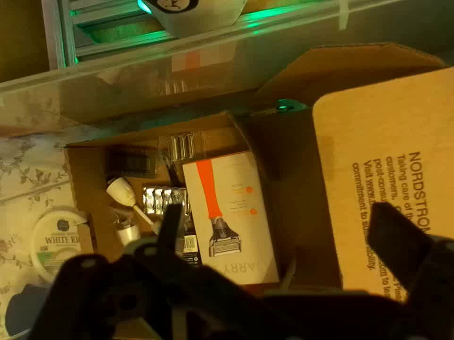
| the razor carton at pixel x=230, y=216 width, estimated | 0.109 m |
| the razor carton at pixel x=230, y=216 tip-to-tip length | 0.186 m |
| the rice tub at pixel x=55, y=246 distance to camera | 0.604 m |
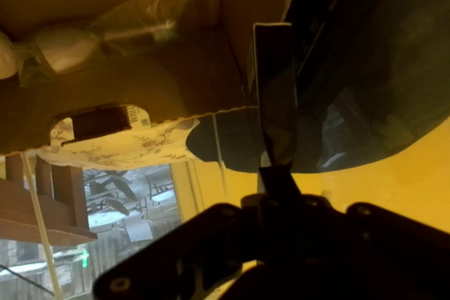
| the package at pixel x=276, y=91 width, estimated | 0.020 m |
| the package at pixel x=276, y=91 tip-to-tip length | 0.073 m |
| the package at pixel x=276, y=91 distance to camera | 0.165 m |
